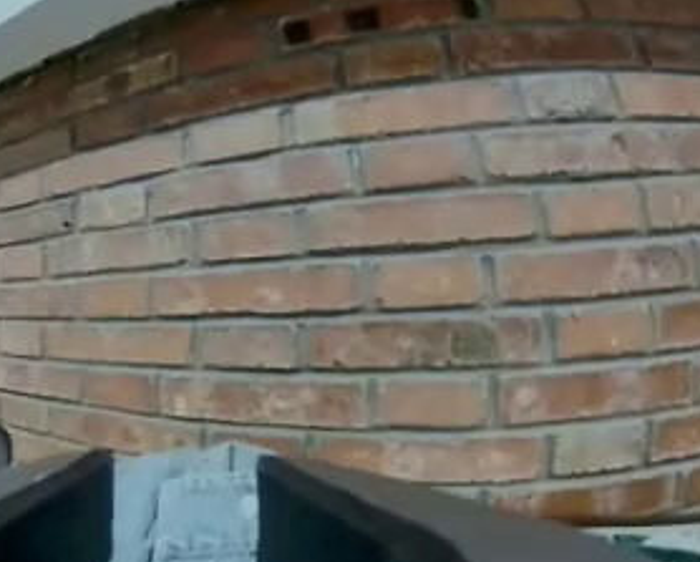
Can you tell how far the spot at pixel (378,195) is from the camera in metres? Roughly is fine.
0.38
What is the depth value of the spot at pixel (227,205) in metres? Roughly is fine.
0.39
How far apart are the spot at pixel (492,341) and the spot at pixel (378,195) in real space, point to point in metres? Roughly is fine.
0.18
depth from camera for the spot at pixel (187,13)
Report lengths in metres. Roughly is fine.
0.39
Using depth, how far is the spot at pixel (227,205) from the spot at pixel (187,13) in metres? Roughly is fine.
0.26
